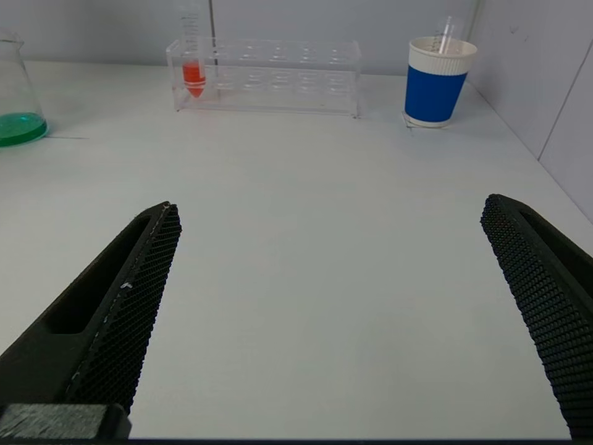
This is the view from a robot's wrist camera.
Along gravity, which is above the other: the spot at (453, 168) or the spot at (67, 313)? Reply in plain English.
The spot at (67, 313) is higher.
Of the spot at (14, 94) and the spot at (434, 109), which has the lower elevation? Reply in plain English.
It's the spot at (434, 109).
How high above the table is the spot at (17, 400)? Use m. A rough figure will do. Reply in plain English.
It's 0.15 m up.
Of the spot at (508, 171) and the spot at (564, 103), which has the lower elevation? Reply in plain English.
It's the spot at (508, 171).
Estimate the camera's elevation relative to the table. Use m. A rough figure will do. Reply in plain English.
It's 0.21 m up.
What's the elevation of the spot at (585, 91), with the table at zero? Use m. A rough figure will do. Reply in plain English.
It's 0.09 m up.
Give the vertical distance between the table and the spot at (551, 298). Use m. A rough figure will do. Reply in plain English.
Its height is 0.15 m.
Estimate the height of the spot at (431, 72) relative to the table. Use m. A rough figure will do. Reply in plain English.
Its height is 0.07 m.
